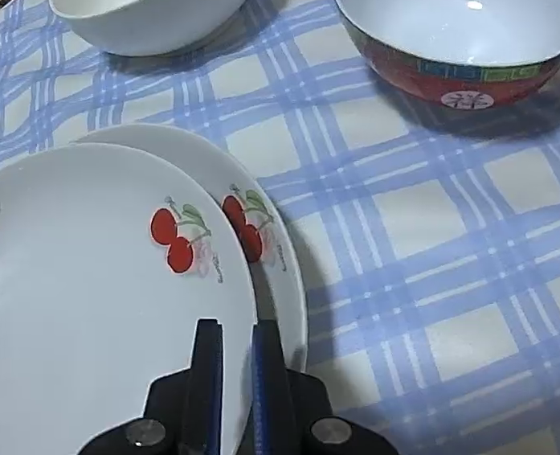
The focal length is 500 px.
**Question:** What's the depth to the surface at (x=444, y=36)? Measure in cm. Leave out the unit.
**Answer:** 23.1

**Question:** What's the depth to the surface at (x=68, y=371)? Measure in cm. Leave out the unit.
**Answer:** 18.1

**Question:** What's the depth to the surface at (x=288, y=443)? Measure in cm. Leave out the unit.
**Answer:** 7.8

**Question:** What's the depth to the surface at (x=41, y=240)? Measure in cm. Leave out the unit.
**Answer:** 21.1

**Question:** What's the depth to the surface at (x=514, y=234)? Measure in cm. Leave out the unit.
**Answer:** 17.6

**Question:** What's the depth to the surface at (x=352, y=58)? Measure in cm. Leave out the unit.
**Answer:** 23.8

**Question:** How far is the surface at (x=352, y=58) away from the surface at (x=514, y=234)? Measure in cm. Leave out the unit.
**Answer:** 12.0

